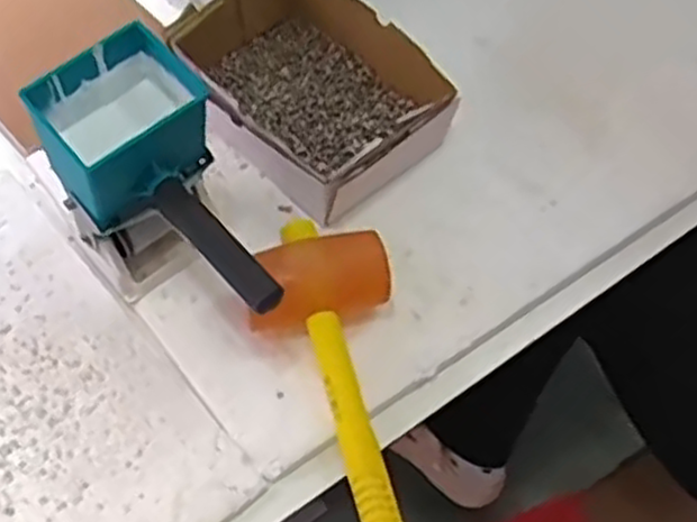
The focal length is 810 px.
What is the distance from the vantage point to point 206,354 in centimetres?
67.8

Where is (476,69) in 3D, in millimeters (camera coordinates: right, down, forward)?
(119, -186, 875)

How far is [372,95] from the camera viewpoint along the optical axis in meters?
0.840

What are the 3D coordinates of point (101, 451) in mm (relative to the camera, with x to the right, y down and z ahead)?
(-198, 154, 623)

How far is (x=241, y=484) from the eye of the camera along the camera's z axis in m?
0.624

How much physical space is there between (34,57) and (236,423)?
488 mm

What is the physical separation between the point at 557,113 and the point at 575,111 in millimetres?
18

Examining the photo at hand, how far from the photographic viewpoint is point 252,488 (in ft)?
2.046

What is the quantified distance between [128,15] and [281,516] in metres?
0.574

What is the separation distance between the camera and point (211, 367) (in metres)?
0.672

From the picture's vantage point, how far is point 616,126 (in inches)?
34.24

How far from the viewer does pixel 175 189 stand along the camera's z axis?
0.609 metres

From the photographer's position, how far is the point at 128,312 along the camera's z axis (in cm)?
69.3

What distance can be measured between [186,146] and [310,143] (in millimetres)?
199

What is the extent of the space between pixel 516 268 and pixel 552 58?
0.878 feet

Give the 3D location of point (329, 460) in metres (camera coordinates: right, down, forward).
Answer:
(-0.015, 0.162, 0.651)

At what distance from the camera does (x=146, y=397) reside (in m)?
0.652
